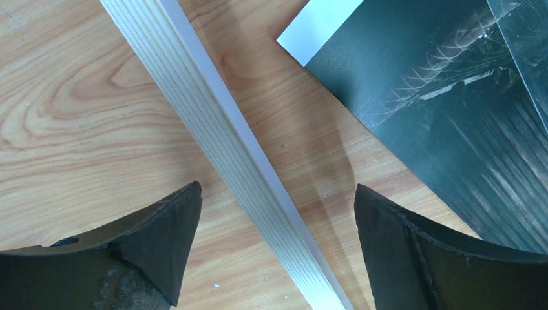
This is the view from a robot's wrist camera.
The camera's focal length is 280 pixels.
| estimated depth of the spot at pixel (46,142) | 148 mm |
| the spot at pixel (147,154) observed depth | 150 mm |
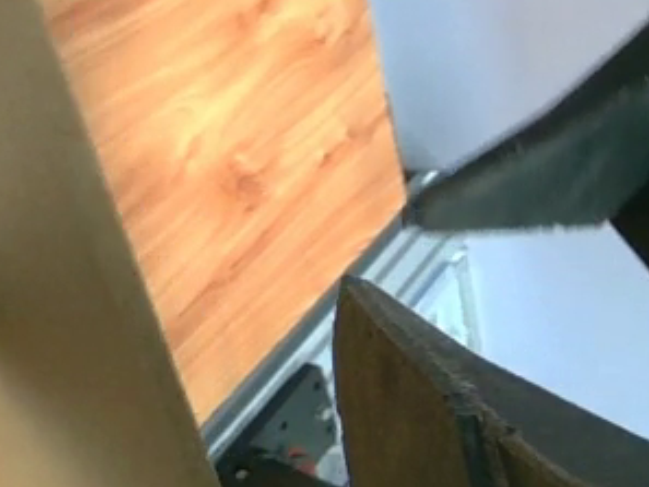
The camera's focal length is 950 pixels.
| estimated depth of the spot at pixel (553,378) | 861 mm |
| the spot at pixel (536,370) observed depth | 869 mm |
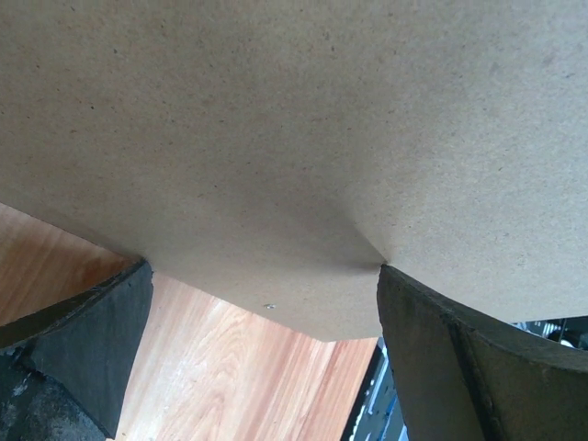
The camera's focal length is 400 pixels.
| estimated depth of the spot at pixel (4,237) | 106 mm |
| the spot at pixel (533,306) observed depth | 181 mm |
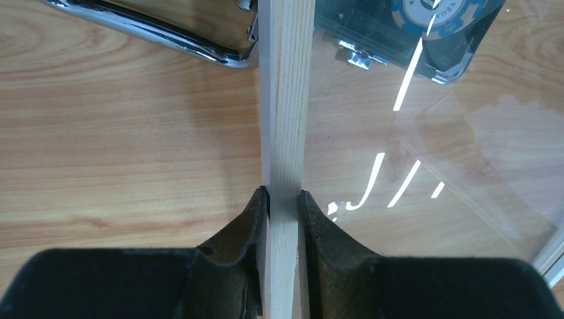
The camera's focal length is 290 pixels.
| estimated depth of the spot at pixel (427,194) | 244 mm |
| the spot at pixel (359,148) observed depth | 204 mm |
